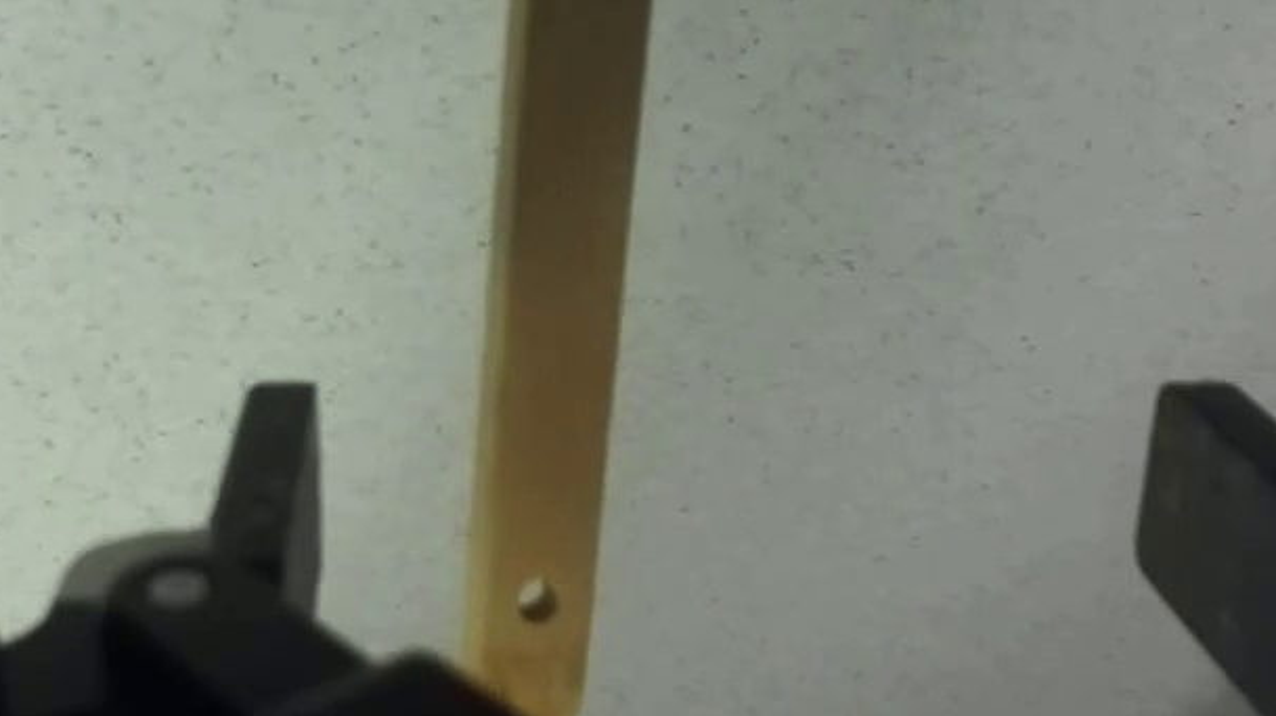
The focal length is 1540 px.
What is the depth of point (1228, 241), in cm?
38.9
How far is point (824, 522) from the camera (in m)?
0.44
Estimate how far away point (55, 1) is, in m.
0.30
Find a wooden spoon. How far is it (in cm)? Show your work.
Location: (570, 168)
Edges: (504, 92), (642, 105)
Span in the image = sqrt((642 - 504)^2 + (105 - 92)^2) = 139 px
Actual span: about 1.4 cm
Distance from the camera = focal length * actual span / span in the image = 1540 * 1.4 / 139 = 15.5 cm
